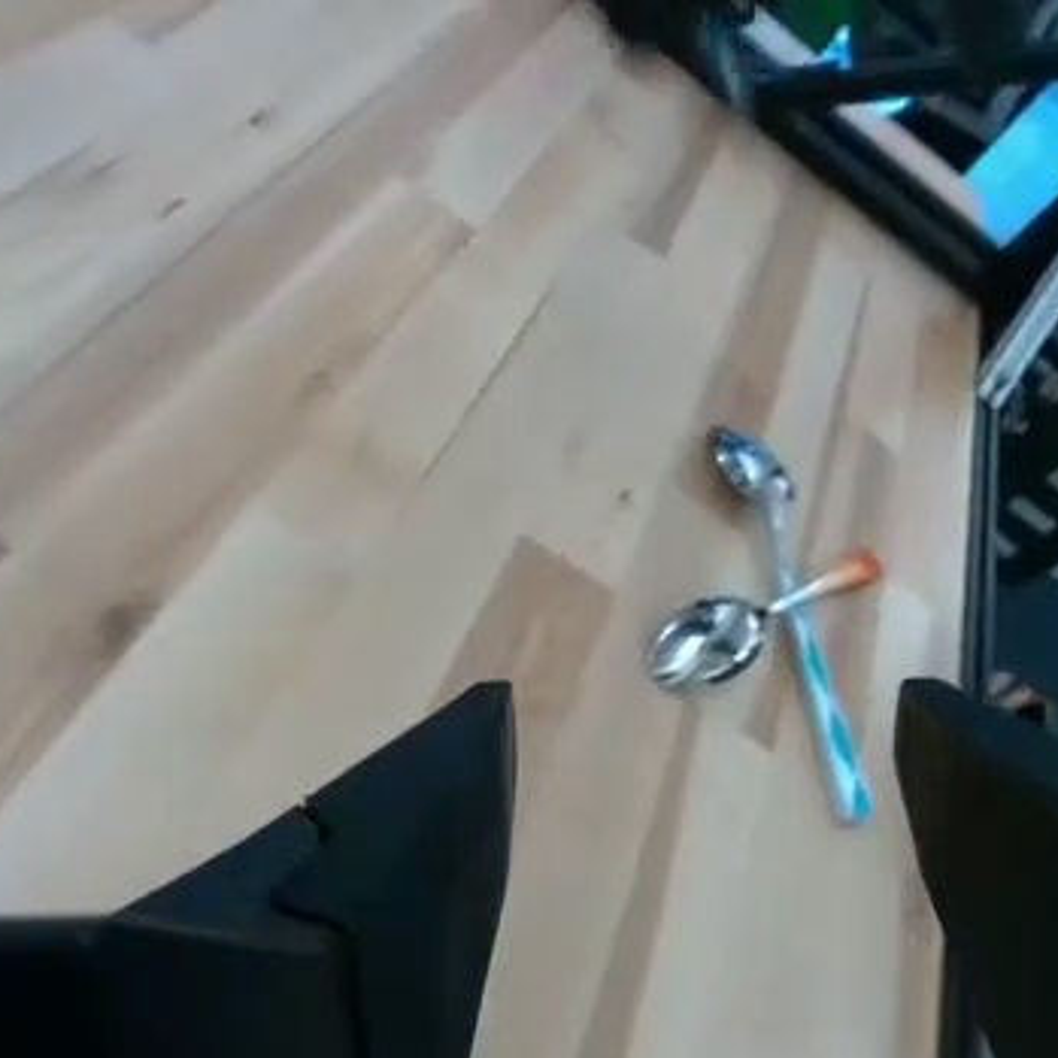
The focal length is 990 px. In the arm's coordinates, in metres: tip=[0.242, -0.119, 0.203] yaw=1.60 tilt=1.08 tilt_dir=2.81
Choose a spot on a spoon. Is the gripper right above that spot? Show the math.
Spoon: pixel (707, 647)
Spot straight below the gripper: (213, 1026)
Gap right in the picture ≈ 0.163 m
Gap up in the picture ≈ 0.159 m
Picture right, in the arm's axes = (cos(yaw), sin(yaw)) = (cos(1.60), sin(1.60)) = (-0.029, 1.000)
Picture up, in the arm's axes = (-sin(yaw), cos(yaw)) = (-1.000, -0.029)
Move = gap right × picture right + gap up × picture up = 0.163 × (-0.029, 1.000) + 0.159 × (-1.000, -0.029) = (-0.164, 0.158) m
Goal = tip + move = (0.242, -0.119) + (-0.164, 0.158) = (0.078, 0.039) m
Length of the move = √((-0.164)² + 0.158²) = 0.228 m
Lined up (within 0.02 m)? 0.228 ≥ 0.02, so no
